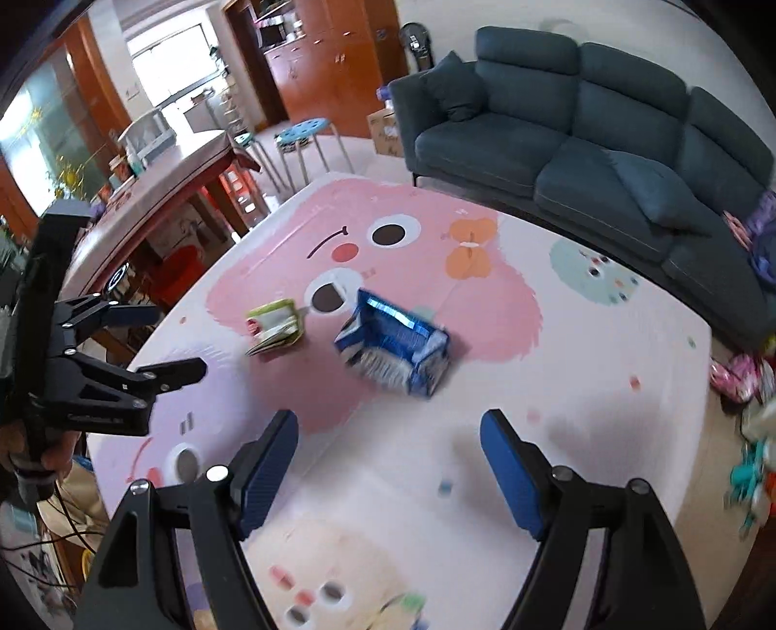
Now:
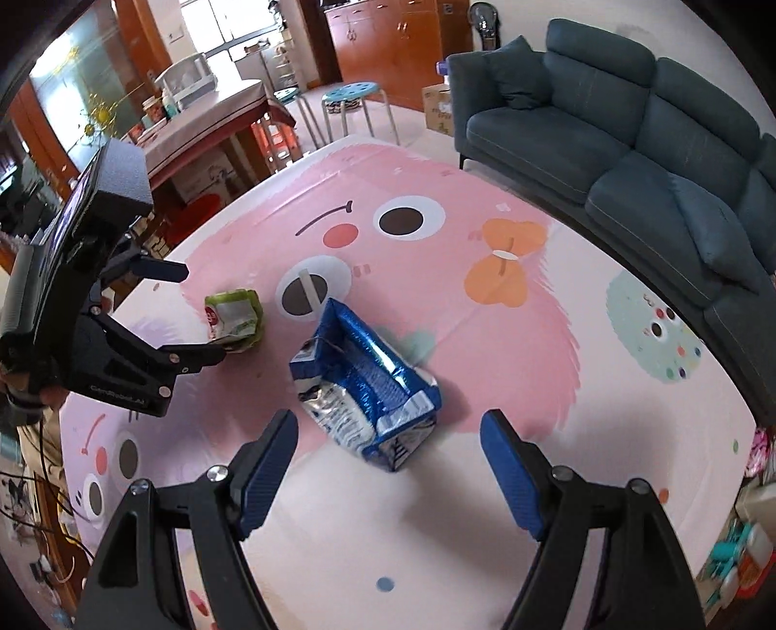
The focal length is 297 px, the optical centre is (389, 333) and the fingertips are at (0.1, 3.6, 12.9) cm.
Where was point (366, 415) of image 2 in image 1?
[402, 358]
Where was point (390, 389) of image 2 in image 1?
[414, 338]
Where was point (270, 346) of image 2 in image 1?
[311, 338]
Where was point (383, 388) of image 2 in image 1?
[410, 338]
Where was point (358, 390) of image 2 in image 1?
[392, 345]
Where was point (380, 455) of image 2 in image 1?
[420, 380]
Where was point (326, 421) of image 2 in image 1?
[372, 374]
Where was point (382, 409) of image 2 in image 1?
[412, 351]
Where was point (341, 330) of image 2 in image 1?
[371, 310]
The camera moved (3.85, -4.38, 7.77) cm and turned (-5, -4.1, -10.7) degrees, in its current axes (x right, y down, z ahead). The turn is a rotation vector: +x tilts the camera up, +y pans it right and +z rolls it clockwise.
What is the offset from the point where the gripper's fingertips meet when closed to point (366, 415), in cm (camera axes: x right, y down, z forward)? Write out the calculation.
Same point in image 1: (402, 358)
Lens distortion: small
Without the rotation = (402, 358) rotated by (5, 4.1, 10.7) degrees = (421, 336)
Parallax in y = 336 - 415 = -79 px
Pixels from centre = 336 - 333 = 3 px
Depth = (focal length * move down - pixels from centre * move ahead) / parallax = (297 * (-4.38) - 3 * 7.77) / (-79) = (-1300.86 - 23.31) / (-79) = -1324.17 / (-79) = 16.8 cm
Right of the camera = (x - centre x) * depth / focal length = (366 - 389) * 16.8 / 297 = -1.3 cm
Down from the camera = (y - centre y) * depth / focal length = (415 - 333) * 16.8 / 297 = 4.6 cm
From the fingertips = (right, down, depth) - fingertips = (-1.3, 4.6, 16.8) - (0.1, 3.6, 12.9) = (-1.4, 1.0, 3.9) cm
Between the fingers? no
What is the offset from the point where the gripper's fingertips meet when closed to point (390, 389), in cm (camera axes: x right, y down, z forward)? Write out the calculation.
Same point in image 1: (414, 338)
Lens distortion: small
Without the rotation = (414, 338) rotated by (5, 4.1, 10.7) degrees = (437, 319)
Parallax in y = 319 - 389 = -70 px
Pixels from centre = 319 - 333 = -14 px
Depth = (focal length * move down - pixels from centre * move ahead) / parallax = (297 * (-4.38) - (-14) * 7.77) / (-70) = (-1300.86 - (-108.78)) / (-70) = -1192.08 / (-70) = 17.0 cm
Right of the camera = (x - centre x) * depth / focal length = (390 - 389) * 17.0 / 297 = 0.1 cm
Down from the camera = (y - centre y) * depth / focal length = (389 - 333) * 17.0 / 297 = 3.2 cm
From the fingertips = (right, down, depth) - fingertips = (0.1, 3.2, 17.0) - (0.1, 3.6, 12.9) = (0.0, -0.4, 4.1) cm
Between the fingers? no
